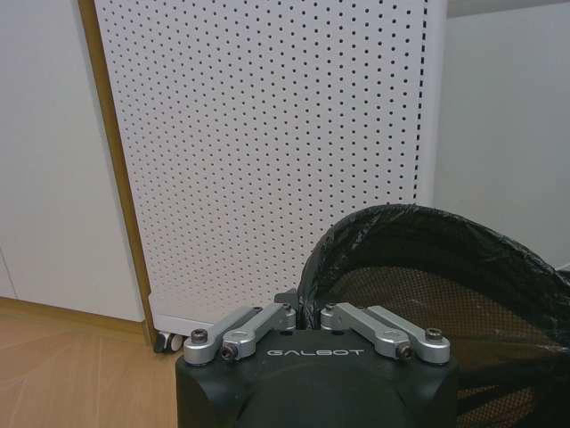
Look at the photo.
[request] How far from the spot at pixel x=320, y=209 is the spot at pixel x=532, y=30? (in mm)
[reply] 629 mm
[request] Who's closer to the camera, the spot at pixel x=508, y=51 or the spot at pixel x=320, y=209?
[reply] the spot at pixel x=320, y=209
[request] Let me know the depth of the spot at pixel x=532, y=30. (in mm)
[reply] 758 mm
